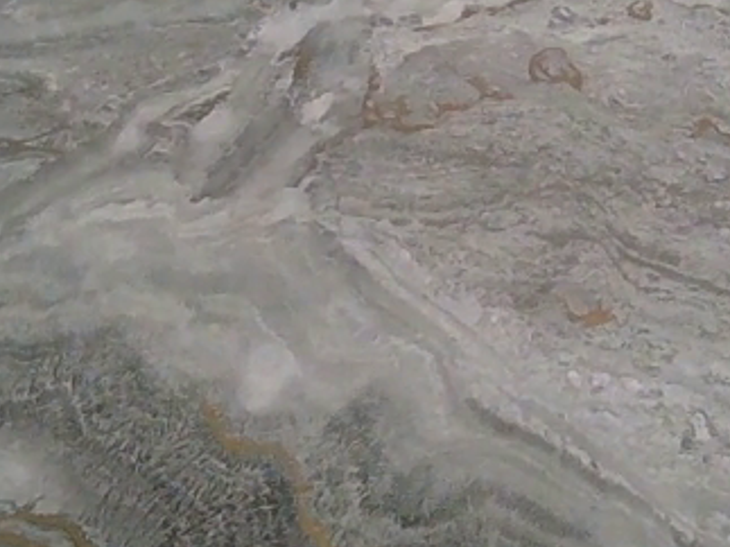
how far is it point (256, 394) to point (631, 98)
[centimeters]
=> 11.7 centimeters.
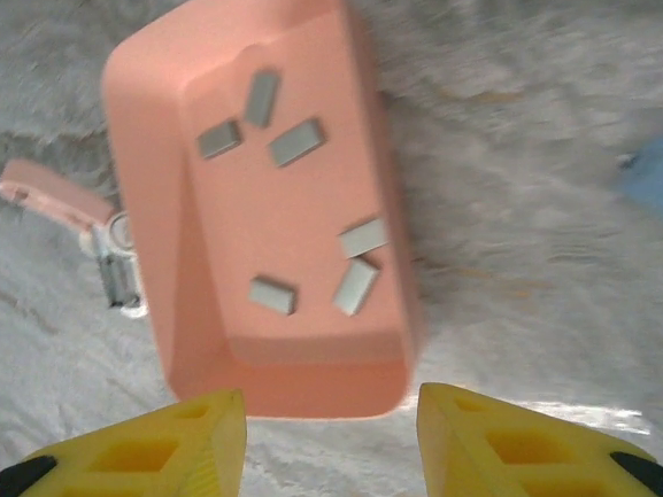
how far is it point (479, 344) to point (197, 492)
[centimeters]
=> 15.5 centimeters.
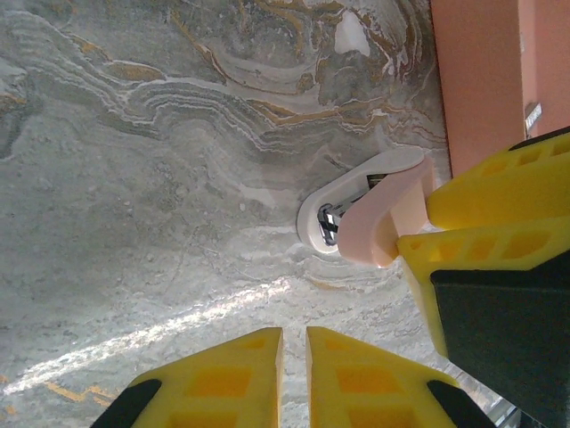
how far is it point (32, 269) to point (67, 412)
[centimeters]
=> 4.8 centimeters.
